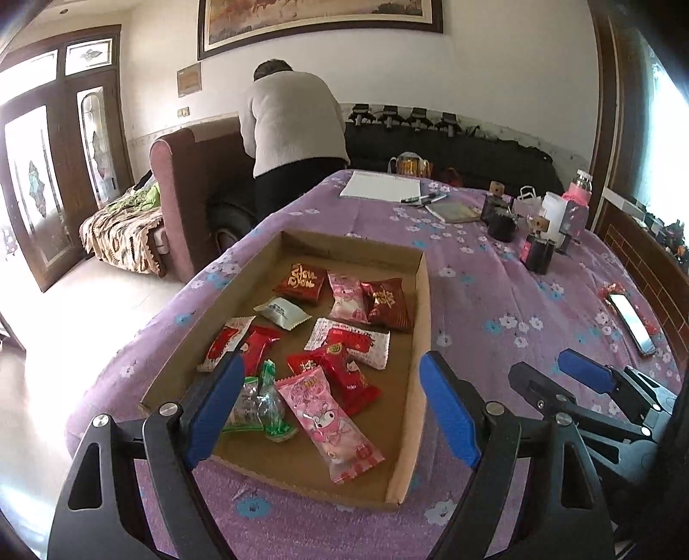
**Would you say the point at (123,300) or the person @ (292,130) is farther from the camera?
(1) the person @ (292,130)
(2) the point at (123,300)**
2

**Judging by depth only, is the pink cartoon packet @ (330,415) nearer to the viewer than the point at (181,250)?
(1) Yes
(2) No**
1

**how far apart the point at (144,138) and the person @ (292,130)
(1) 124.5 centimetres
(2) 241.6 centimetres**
2

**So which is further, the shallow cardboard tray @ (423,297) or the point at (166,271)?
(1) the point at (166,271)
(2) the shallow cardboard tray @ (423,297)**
1

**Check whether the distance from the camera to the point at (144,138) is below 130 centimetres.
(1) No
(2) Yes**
1

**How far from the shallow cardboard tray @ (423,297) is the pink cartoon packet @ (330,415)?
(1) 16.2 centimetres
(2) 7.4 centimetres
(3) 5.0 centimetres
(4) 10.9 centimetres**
1

